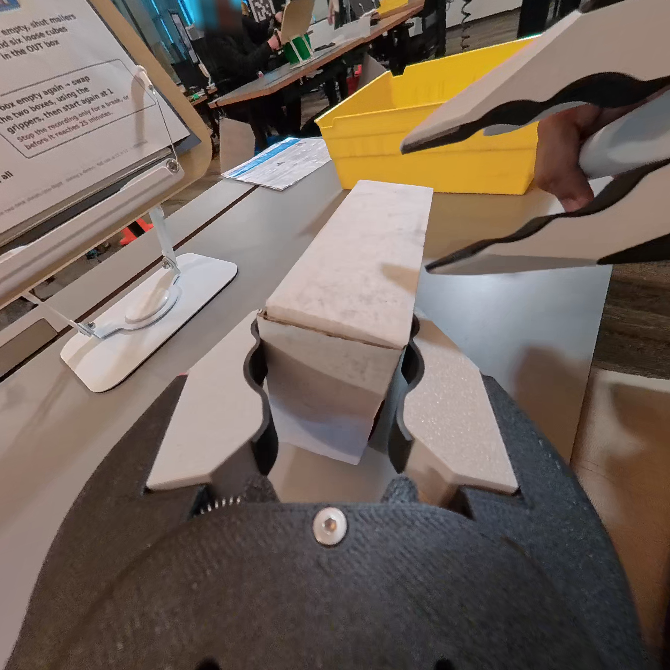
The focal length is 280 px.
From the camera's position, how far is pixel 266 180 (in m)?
0.600

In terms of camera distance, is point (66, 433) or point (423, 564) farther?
point (66, 433)

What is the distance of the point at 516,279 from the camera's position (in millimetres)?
252

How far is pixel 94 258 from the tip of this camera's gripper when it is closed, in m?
3.592

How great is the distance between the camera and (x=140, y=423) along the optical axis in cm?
7.3

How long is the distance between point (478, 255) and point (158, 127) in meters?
0.333

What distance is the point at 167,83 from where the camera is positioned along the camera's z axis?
29.1 cm

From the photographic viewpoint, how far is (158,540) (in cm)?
5.1

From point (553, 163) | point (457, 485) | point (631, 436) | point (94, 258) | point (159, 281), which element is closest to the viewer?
point (457, 485)

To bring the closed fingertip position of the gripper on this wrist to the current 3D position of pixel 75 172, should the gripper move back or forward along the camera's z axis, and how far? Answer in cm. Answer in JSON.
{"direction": "forward", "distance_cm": 8.6}

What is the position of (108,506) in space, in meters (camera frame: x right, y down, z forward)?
(-0.045, 0.034, 0.056)

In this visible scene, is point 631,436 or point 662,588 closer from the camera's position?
point 662,588

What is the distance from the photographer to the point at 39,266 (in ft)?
0.732

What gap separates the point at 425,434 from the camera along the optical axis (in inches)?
2.81

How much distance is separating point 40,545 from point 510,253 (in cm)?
36.7

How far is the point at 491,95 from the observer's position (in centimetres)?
10.1

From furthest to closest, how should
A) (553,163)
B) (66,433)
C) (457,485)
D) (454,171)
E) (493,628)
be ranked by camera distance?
(454,171) → (66,433) → (553,163) → (457,485) → (493,628)

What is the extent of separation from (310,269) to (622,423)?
28.5 cm

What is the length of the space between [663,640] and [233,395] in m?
0.256

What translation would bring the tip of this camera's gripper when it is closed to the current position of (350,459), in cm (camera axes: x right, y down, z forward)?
(0.9, 8.6, 0.9)

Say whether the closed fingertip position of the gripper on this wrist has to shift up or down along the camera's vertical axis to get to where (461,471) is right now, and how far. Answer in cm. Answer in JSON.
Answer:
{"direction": "down", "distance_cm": 4.5}

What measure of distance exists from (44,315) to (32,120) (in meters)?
0.379

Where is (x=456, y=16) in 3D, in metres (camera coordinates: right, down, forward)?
(1.949, -5.098, 4.506)

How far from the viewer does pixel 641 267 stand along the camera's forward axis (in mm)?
1050

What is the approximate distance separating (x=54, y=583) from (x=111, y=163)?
32.5 centimetres

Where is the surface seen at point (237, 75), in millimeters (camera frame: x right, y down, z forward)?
(-854, -2265, 2451)

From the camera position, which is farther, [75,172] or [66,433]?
[66,433]
